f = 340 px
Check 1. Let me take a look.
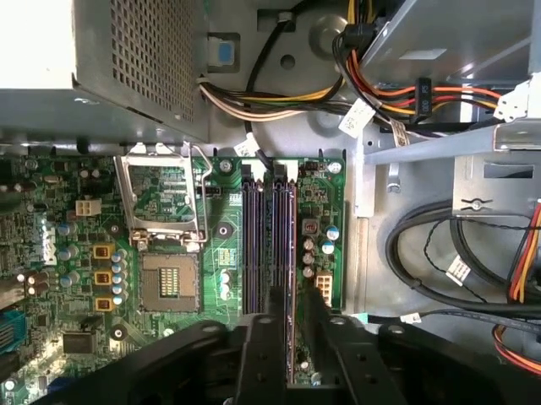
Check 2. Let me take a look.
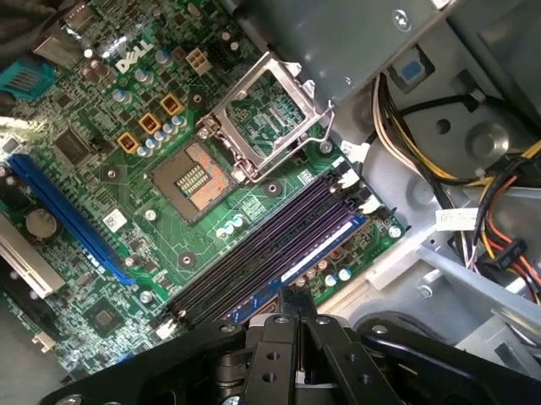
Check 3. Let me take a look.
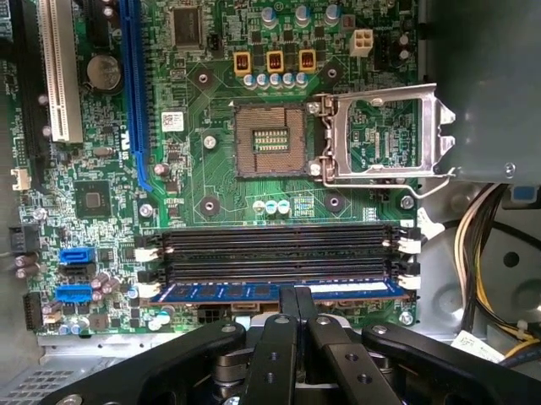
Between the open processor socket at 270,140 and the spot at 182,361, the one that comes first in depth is the spot at 182,361.
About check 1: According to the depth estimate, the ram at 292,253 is 0.21 m from the camera.
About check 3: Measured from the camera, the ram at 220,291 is 0.19 m away.
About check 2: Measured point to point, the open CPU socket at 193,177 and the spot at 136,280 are 0.08 m apart.
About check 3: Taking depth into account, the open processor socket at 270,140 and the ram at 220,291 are 0.09 m apart.
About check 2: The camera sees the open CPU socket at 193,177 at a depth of 0.22 m.
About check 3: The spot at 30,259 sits 0.20 m from the camera.
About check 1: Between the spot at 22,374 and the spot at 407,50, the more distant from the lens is the spot at 22,374.
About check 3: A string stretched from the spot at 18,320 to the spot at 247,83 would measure 0.20 m.
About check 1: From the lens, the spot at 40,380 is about 0.24 m away.
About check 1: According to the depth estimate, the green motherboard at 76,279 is 0.23 m from the camera.
